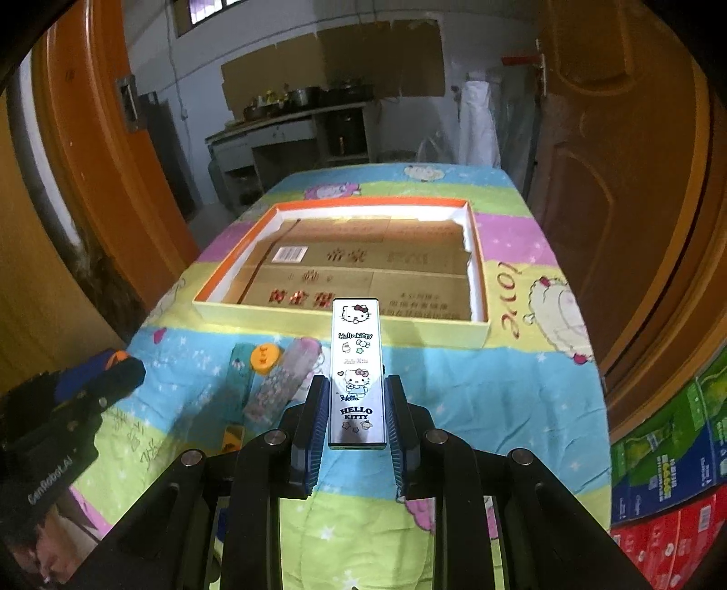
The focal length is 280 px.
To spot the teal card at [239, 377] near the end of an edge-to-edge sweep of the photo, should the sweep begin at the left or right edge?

Right

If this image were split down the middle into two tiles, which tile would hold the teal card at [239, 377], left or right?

Left

